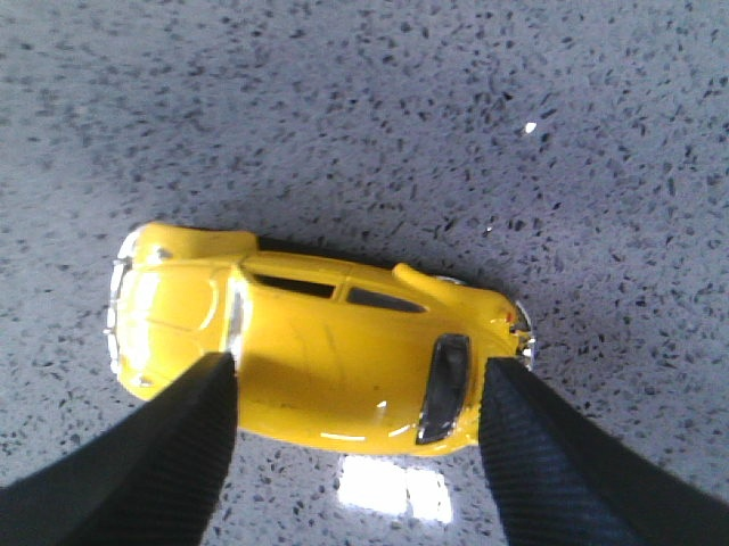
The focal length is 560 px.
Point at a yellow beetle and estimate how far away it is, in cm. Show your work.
Position in the image: (360, 358)
Edges: (296, 442), (334, 259)
Apparent size = √((334 - 296)² + (442 - 259)²) = 187 px
Actual size ≈ 4.2 cm
Distance from the camera = focal length × actual size / apparent size = 560 × 4.2 / 187 = 12.6 cm
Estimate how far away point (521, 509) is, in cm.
9.4
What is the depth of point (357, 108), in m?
0.15
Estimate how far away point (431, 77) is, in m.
0.15
